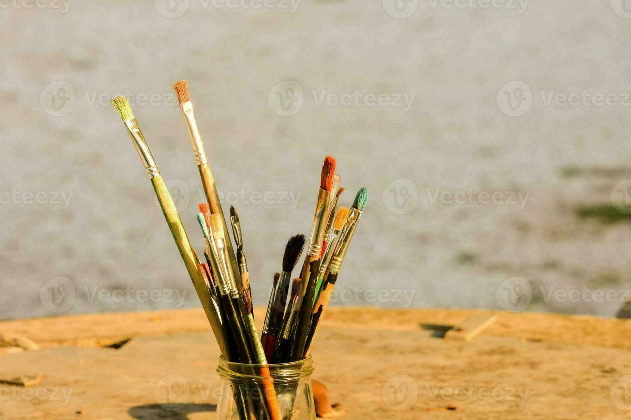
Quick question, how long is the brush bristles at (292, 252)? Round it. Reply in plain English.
The real-world length of the brush bristles at (292, 252) comes to approximately 1 inch.
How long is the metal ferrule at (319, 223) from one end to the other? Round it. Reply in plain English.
The estimate for the length of the metal ferrule at (319, 223) is 2 inches.
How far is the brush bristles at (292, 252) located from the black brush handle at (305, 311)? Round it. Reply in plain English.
The distance separating the brush bristles at (292, 252) and the black brush handle at (305, 311) is roughly 2 inches.
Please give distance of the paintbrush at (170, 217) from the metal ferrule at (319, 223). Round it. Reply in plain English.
The Euclidean distance from the paintbrush at (170, 217) to the metal ferrule at (319, 223) measures 4 inches.
